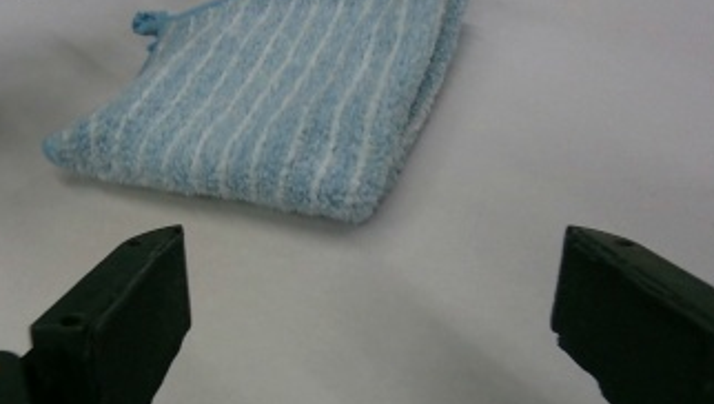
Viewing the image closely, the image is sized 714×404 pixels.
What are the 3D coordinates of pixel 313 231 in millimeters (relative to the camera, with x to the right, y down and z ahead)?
(-17, 11, 181)

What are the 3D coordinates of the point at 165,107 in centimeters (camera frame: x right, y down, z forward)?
(-8.6, -4.2, 21.2)

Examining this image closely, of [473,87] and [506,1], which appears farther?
[506,1]

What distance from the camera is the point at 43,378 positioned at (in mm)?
62

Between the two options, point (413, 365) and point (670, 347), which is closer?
point (670, 347)

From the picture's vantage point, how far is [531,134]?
7.66 inches

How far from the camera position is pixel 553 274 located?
0.508 feet

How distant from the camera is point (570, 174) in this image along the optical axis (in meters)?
0.179

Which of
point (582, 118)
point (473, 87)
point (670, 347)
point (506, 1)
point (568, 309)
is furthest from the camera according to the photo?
point (506, 1)

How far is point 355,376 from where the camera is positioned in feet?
0.472

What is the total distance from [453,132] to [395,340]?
94mm

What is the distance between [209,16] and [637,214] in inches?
8.42

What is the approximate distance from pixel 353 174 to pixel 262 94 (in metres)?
0.064

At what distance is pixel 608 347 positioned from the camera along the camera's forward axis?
3.13 inches

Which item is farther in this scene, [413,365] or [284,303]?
[284,303]

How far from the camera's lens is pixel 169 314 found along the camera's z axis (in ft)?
0.283

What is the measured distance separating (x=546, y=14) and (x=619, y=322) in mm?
207

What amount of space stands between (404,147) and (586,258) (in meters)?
0.113

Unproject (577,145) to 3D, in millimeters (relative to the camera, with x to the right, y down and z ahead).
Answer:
(83, -21, 187)

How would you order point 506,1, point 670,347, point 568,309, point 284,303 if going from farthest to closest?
point 506,1
point 284,303
point 568,309
point 670,347

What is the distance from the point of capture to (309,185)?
0.574 feet

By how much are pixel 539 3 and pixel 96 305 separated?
25.1cm

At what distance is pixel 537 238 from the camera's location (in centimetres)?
16.4
